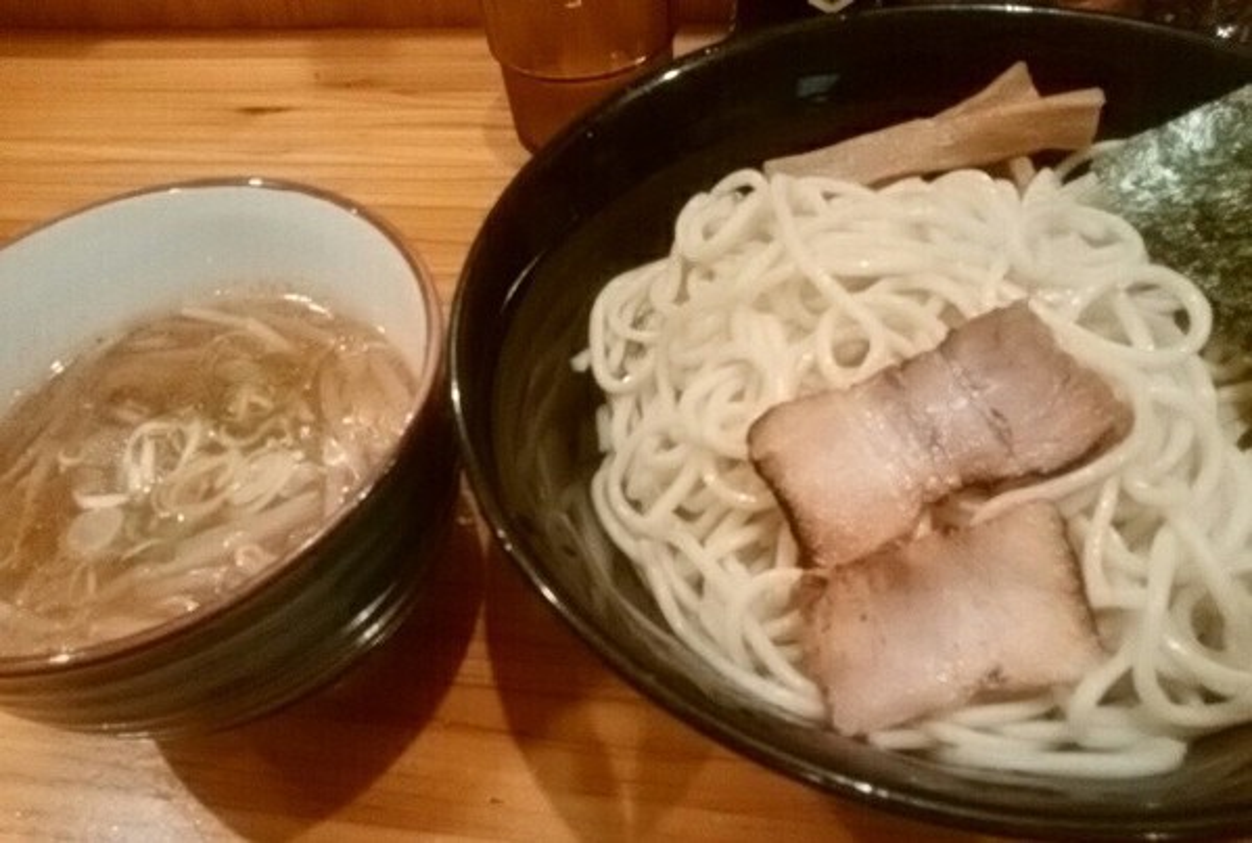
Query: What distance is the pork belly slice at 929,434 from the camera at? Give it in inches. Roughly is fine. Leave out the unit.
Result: 18
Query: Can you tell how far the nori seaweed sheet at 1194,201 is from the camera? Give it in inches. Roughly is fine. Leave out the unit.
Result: 20
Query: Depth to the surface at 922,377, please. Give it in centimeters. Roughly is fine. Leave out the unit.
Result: 48
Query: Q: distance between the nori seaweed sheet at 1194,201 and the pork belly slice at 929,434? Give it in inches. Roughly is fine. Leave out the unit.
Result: 4
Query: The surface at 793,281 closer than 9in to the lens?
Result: no
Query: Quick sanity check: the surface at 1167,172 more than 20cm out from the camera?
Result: yes
